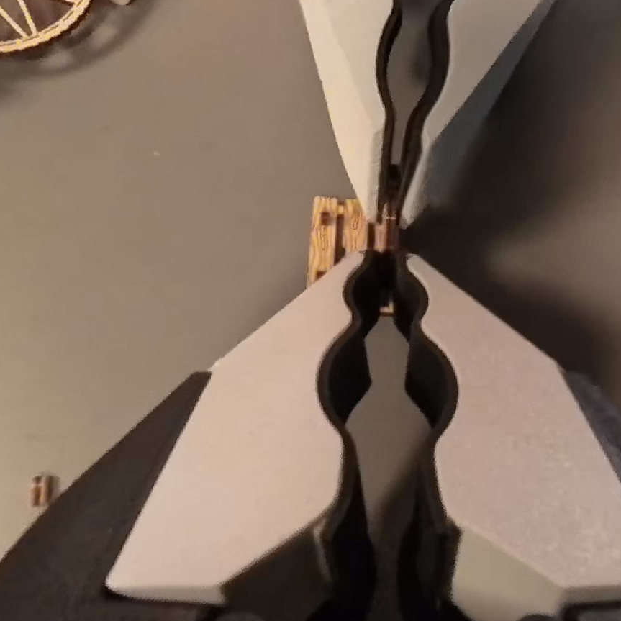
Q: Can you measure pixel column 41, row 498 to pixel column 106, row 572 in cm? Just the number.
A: 8.6
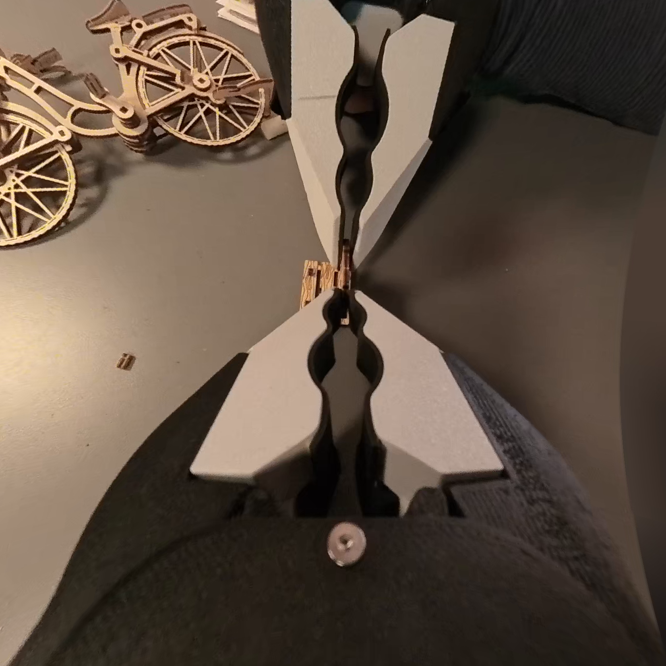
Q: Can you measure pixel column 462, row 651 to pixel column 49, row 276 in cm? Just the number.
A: 20.5
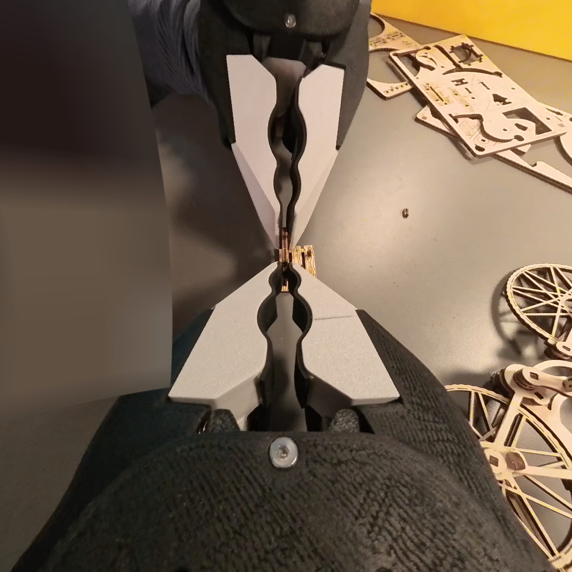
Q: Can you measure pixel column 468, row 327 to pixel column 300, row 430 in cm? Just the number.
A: 12.2
